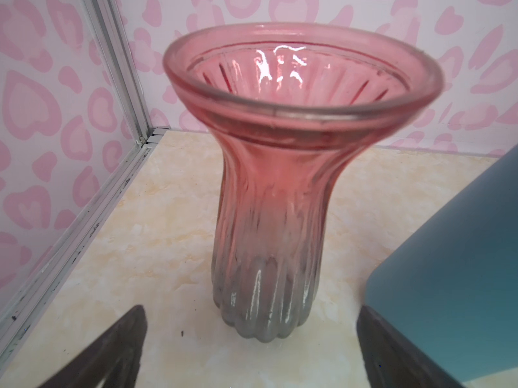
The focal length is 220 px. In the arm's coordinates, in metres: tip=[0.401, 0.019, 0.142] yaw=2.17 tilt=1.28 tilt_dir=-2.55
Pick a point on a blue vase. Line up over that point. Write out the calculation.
Blue vase: at (471, 251)
Going straight down, the gripper lands at: (243, 378)
Offset right in the picture ≈ 0.128 m
Offset up in the picture ≈ 0.034 m
Picture right, in the arm's axes = (cos(yaw), sin(yaw)) = (cos(2.17), sin(2.17)) = (-0.564, 0.826)
Picture up, in the arm's axes = (-sin(yaw), cos(yaw)) = (-0.826, -0.564)
Move = offset right × picture right + offset up × picture up = 0.128 × (-0.564, 0.826) + 0.034 × (-0.826, -0.564) = (-0.100, 0.087) m
Target = tip + move = (0.401, 0.019) + (-0.100, 0.087) = (0.301, 0.106) m
Distance to move = √((-0.100)² + 0.087²) = 0.133 m
Lined up before the move (within 0.02 m)? 0.133 ≥ 0.02, so no
